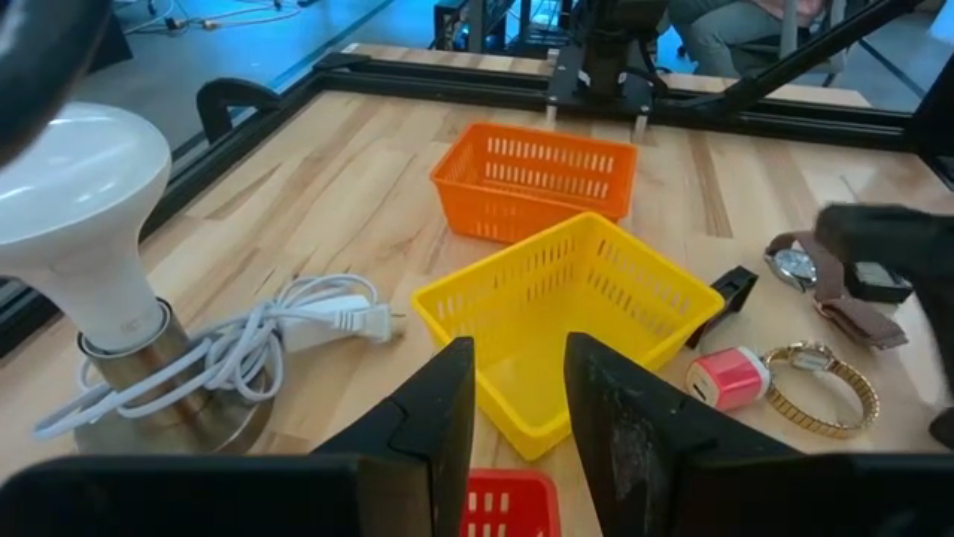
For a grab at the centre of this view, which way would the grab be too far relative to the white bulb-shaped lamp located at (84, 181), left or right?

Right.

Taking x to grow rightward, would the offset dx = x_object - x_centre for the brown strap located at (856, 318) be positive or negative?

Positive.

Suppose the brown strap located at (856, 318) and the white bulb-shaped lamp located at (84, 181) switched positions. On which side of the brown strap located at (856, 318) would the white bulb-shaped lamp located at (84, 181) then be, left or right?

Right.

